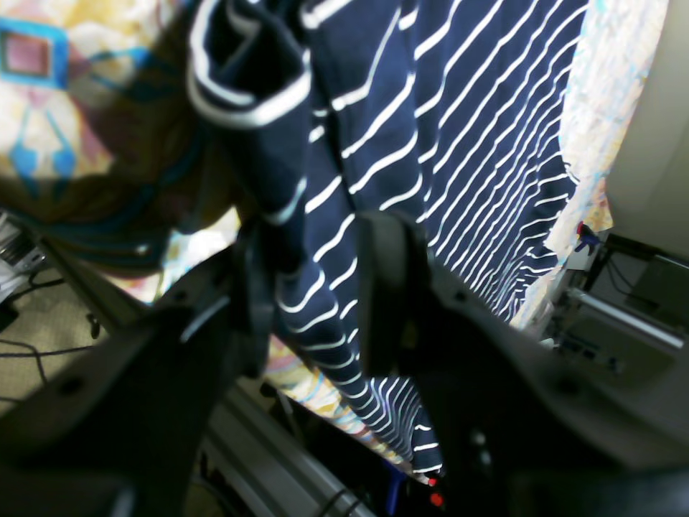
- Now determine: the point at column 644, row 268 or the point at column 195, row 212, which is farther from the camera? Reply in plain English.
- I'd go with the point at column 644, row 268.
- Would you say the point at column 573, row 126 is behind the point at column 217, row 184, depth-wise, from the camera's view? Return a boolean.
- true
- Estimate the camera's range to the point at column 179, row 120. Report lengths in centimetres. Reply in plain English.
- The camera is 11 centimetres from the point at column 179, row 120.
- Is the camera closer to the point at column 597, row 146 than to the point at column 127, row 131? Return a boolean.
- false
